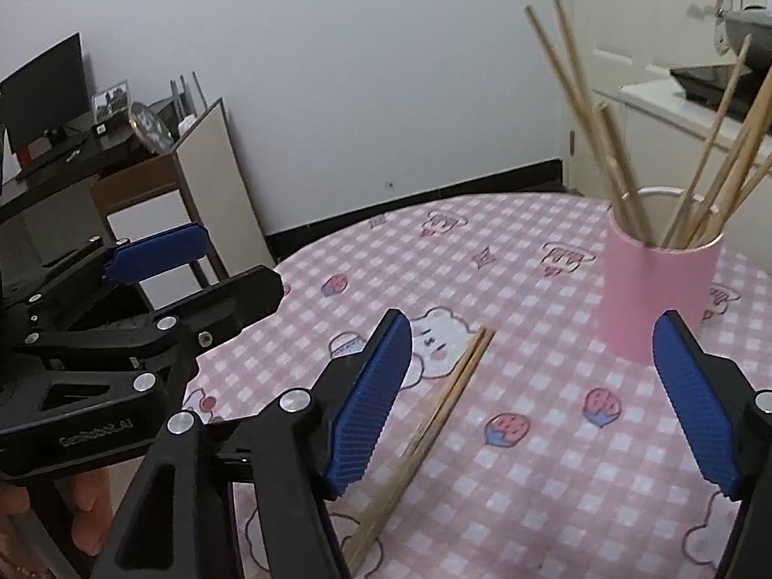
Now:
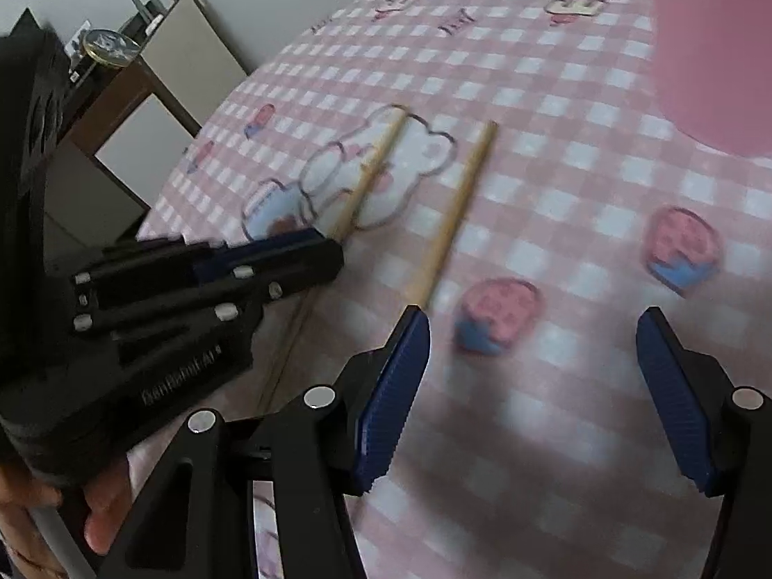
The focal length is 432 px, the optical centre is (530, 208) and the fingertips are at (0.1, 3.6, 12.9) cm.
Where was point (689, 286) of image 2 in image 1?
[603, 424]
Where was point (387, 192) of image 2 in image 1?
[444, 363]
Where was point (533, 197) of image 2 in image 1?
[528, 376]
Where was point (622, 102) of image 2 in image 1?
[580, 331]
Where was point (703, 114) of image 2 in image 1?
[622, 343]
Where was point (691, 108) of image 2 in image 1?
[616, 338]
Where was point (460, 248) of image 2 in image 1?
[486, 395]
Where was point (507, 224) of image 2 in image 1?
[515, 387]
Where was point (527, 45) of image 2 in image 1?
[529, 286]
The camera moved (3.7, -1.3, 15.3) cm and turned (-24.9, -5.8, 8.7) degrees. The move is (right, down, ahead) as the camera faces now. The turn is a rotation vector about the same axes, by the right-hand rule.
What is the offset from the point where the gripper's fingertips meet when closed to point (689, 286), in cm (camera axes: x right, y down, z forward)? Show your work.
Same point in image 1: (603, 424)
Lens distortion: too large to triangulate
Estimated depth ≈ 13.0 cm
Right of the camera ≈ 5.1 cm
Down from the camera ≈ 2.5 cm
From the fingertips = (right, down, depth) − fingertips = (5.1, 2.5, 13.0) − (0.1, 3.6, 12.9) = (5.0, -1.1, 0.1) cm
Is that point where the fingertips would close? maybe
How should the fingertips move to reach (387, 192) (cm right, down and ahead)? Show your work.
Same point in image 1: (444, 363)
Lens distortion: small
With the camera's turn undone = (444, 363) rotated by (24.9, 5.8, -8.7) degrees = (502, 176)
Disparity in x = 502 − 387 = 115 px
Pixels from centre = 502 − 530 = -28 px
Depth = (focal length × move right − pixels from centre × move ahead) / disparity = (432 × 3.7 − (-28) × 15.3) / 115 = (1598.4 − (-428.4)) / 115 = 2026.8 / 115 = 17.6 cm
Right of the camera ≈ -6.1 cm
Down from the camera ≈ -0.7 cm
From the fingertips = (right, down, depth) − fingertips = (-6.1, -0.7, 17.6) − (0.1, 3.6, 12.9) = (-6.2, -4.3, 4.7) cm
Is that point where the fingertips would close? no
